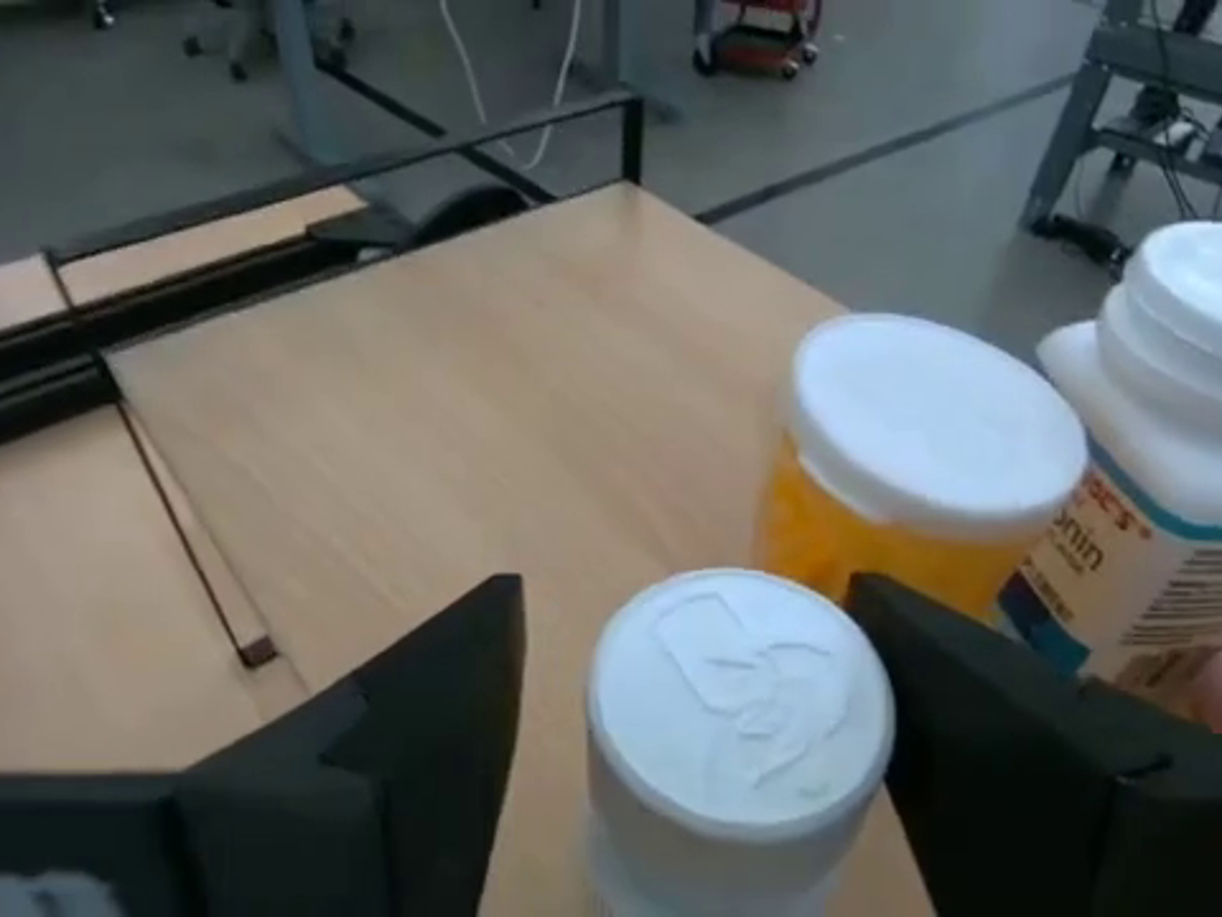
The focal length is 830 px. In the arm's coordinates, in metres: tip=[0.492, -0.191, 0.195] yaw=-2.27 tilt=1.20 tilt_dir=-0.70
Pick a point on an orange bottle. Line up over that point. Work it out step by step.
Orange bottle: pixel (925, 485)
Where the gripper would land: (663, 809)
Error right in the image ≈ 0.034 m
Error up in the image ≈ 0.014 m
Image right, in the arm's axes = (cos(yaw), sin(yaw)) = (cos(-2.27), sin(-2.27)) = (-0.644, -0.765)
Image up, in the arm's axes = (-sin(yaw), cos(yaw)) = (0.765, -0.644)
Move = error right * image right + error up * image up = 0.034 * (-0.644, -0.765) + 0.014 * (0.765, -0.644) = (-0.011, -0.035) m
Goal = tip + move = (0.492, -0.191) + (-0.011, -0.035) = (0.481, -0.226) m
Distance to move = sqrt((-0.011)^2 + (-0.035)^2) = 0.037 m
Lined up before the move (within 0.02 m)? 0.037 >= 0.02, so no
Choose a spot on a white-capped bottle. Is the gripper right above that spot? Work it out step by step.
White-capped bottle: pixel (737, 694)
Where the gripper would land: (663, 809)
Error right in the image ≈ 0.003 m
Error up in the image ≈ -0.021 m, after correcting for the viewing angle (in raw pixels, the point is above the landing spot)
Image right, in the arm's axes = (cos(yaw), sin(yaw)) = (cos(-2.27), sin(-2.27)) = (-0.644, -0.765)
Image up, in the arm's axes = (-sin(yaw), cos(yaw)) = (0.765, -0.644)
Move = error right * image right + error up * image up = 0.003 * (-0.644, -0.765) + (-0.021) * (0.765, -0.644) = (-0.018, 0.011) m
Goal = tip + move = (0.492, -0.191) + (-0.018, 0.011) = (0.474, -0.180) m
Distance to move = sqrt((-0.018)^2 + 0.011^2) = 0.021 m
Lined up (within 0.02 m)? 0.021 >= 0.02, so no
